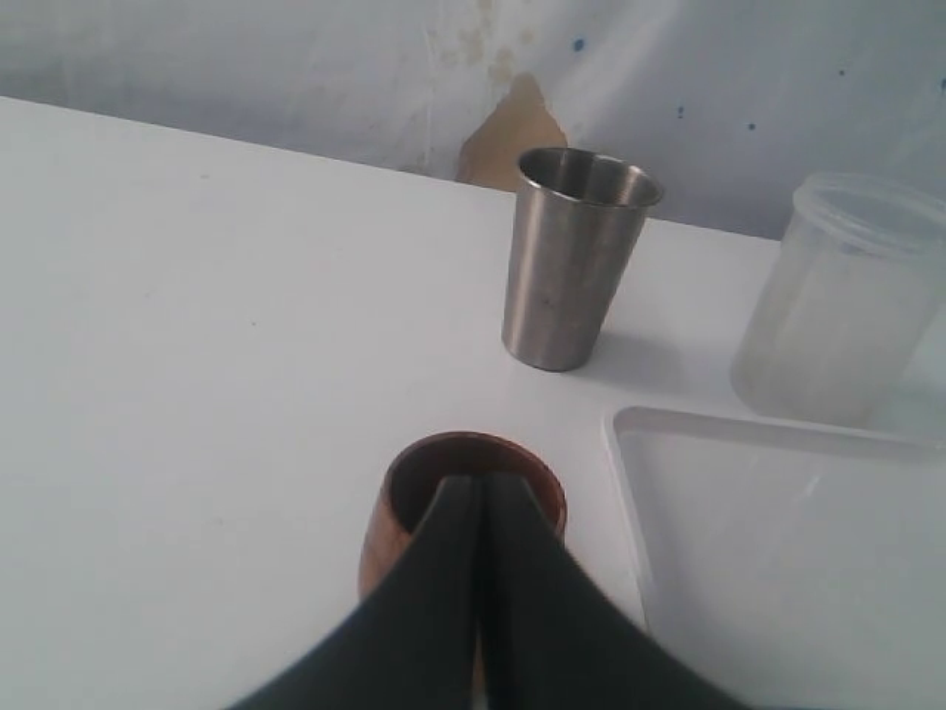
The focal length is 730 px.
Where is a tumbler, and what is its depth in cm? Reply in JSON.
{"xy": [572, 259], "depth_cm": 41.8}
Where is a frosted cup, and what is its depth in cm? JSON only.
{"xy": [843, 305], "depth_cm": 41.9}
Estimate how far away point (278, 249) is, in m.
0.562
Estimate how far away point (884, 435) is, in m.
0.446
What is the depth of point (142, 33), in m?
0.750
